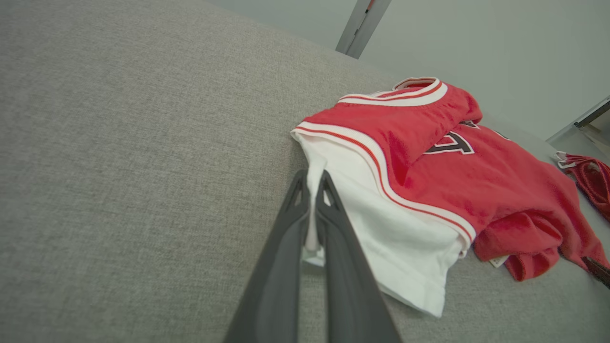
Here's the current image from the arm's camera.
The distance between the lens and point (518, 76) is 71.8 cm.
In this image, the depth of point (169, 11) is roughly 24.6 cm.
The z-distance from the camera to point (153, 37) is 20.3 cm.
For point (412, 174) versus point (189, 293), the deeper object is point (412, 174).
The range from the camera to point (492, 291) is 16.5 cm.
